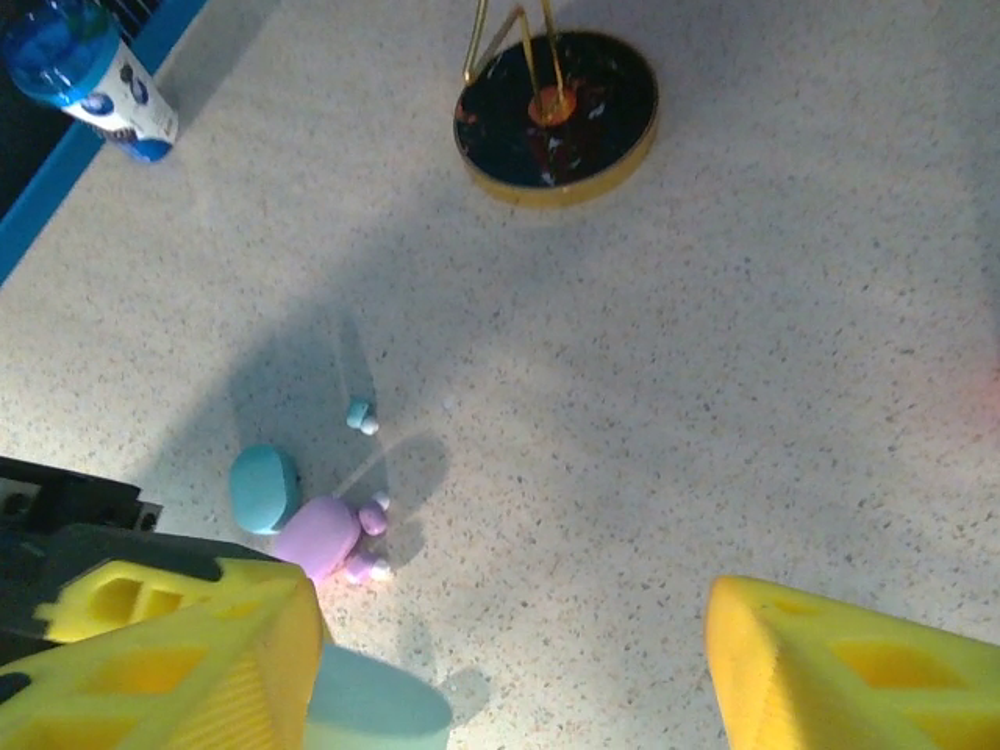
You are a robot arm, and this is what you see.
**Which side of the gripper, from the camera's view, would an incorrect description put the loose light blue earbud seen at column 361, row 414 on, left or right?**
right

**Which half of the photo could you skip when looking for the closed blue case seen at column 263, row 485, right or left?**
right

